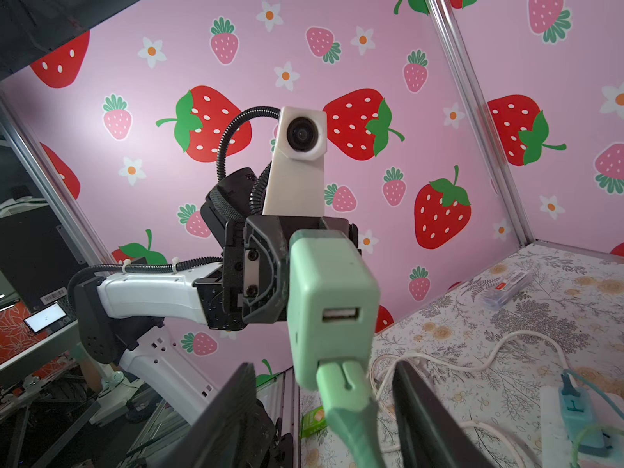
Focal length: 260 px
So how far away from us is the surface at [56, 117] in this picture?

about 0.641 m

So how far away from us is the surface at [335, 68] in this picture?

about 0.653 m

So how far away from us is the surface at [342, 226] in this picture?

about 0.171 m

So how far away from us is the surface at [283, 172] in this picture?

about 0.191 m

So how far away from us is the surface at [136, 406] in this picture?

about 1.074 m

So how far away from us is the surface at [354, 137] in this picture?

about 0.681 m

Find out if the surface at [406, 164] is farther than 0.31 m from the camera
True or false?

true

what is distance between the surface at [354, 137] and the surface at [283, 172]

about 0.545 m

